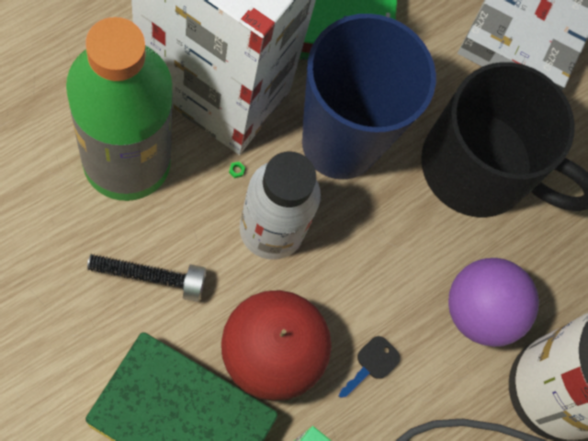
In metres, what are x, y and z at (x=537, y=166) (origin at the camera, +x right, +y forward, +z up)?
(0.166, 0.675, 0.037)

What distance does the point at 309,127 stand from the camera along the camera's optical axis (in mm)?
625

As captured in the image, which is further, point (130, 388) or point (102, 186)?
point (102, 186)

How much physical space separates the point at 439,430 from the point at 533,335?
0.302 feet

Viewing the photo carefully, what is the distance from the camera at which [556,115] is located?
643 millimetres

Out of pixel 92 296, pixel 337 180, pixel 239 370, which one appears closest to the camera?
pixel 239 370

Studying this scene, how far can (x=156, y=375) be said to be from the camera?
59.3 centimetres

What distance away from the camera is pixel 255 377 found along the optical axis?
22.72 inches

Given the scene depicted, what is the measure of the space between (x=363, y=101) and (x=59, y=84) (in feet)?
0.68

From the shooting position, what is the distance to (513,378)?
0.64 metres

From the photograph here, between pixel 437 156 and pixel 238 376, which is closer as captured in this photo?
pixel 238 376

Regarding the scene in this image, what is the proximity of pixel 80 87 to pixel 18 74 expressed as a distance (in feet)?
0.51

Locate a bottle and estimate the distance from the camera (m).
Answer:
(121,111), 0.534 m

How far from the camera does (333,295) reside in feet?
2.14

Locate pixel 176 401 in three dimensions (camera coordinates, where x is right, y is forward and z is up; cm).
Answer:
(-7.0, 59.0, -10.8)

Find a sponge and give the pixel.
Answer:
(175, 401)

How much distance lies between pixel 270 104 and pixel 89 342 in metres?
0.19

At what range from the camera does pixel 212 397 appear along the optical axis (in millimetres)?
593

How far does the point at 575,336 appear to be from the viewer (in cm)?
54.8
